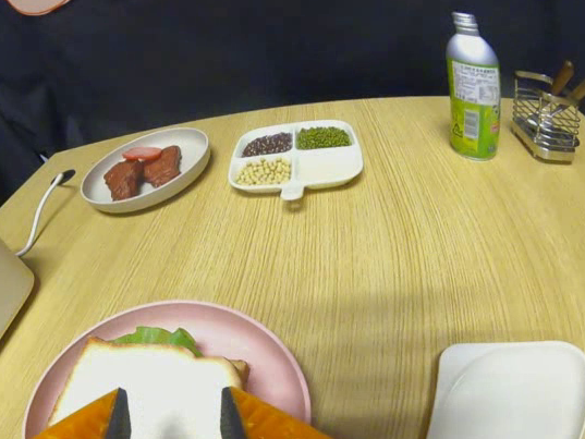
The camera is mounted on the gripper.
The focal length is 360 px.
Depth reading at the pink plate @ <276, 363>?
Approx. 21.8 cm.

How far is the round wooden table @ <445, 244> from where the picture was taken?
Approx. 30.8 cm.

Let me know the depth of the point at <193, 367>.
Approx. 17.8 cm.

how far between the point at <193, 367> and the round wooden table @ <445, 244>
Approx. 24.4 cm.

